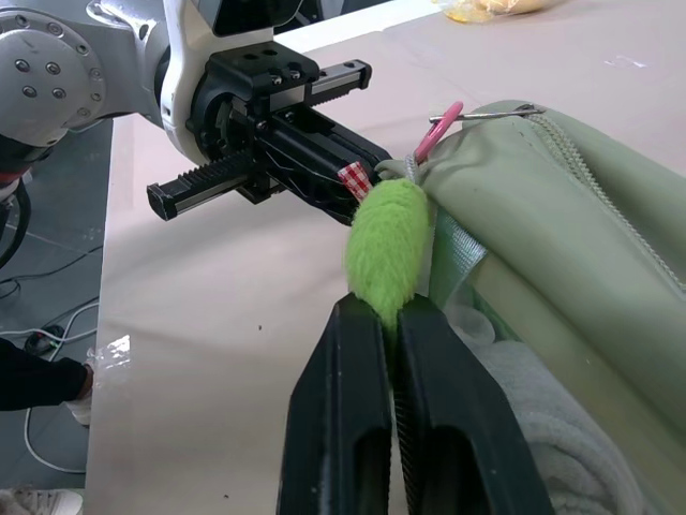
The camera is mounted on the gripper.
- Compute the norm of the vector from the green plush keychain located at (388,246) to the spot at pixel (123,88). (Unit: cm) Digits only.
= 18.2
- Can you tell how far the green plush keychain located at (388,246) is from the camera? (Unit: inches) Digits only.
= 3.5
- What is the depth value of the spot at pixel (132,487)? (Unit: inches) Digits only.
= 8.9
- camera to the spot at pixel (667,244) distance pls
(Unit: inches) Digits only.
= 4.8
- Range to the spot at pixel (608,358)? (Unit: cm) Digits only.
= 9.4
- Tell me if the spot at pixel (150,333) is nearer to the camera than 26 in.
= yes
